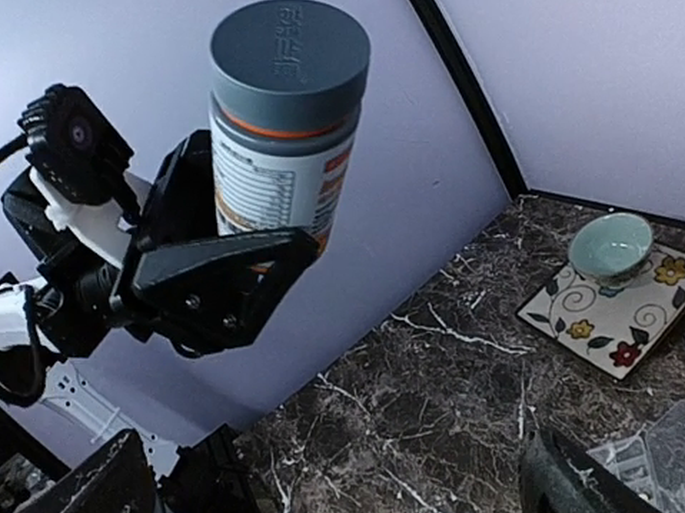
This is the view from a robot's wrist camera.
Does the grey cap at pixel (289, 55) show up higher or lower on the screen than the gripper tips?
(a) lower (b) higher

b

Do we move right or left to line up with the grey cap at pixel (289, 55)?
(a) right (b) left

b

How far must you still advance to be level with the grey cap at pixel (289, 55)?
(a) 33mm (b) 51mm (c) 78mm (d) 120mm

c

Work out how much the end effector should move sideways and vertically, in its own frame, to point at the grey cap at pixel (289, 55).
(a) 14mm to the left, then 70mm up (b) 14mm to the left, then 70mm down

a

